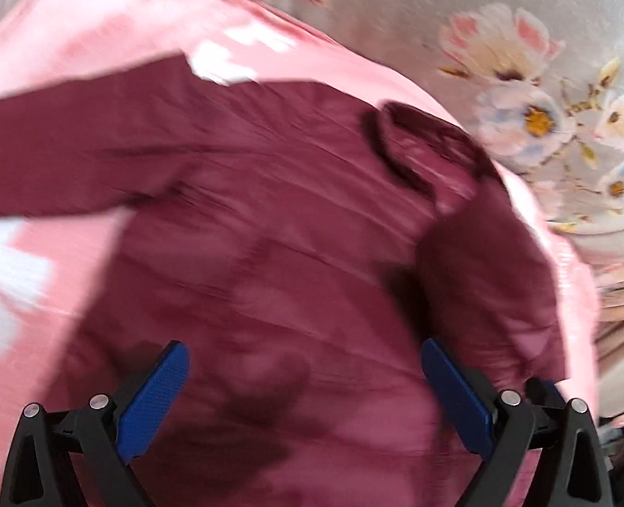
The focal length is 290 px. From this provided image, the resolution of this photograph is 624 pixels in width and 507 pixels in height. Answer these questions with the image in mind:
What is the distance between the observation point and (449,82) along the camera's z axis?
1.295 ft

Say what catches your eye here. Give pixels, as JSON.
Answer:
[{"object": "pink cloth", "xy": [3, 289]}]

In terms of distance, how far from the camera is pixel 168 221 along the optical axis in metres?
0.163

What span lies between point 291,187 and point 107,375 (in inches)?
7.11

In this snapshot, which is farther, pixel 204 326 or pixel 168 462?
pixel 204 326

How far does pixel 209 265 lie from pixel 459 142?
0.359 meters

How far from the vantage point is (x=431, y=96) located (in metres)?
0.441

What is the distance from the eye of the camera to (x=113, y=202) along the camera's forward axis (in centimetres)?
15.2

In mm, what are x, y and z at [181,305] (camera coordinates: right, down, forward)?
(-71, 28, 143)

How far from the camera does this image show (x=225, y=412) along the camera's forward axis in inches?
4.84

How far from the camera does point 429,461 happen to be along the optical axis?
0.152m

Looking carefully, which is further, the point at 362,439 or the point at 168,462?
the point at 362,439

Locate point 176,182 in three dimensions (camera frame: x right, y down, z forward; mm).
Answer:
(-92, -48, 175)

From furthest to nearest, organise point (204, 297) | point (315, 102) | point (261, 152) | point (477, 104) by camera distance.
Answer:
point (477, 104)
point (315, 102)
point (261, 152)
point (204, 297)

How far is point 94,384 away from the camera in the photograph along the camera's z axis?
0.326 ft

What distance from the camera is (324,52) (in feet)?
1.229

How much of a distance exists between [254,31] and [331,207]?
0.336 meters

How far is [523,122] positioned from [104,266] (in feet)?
2.102
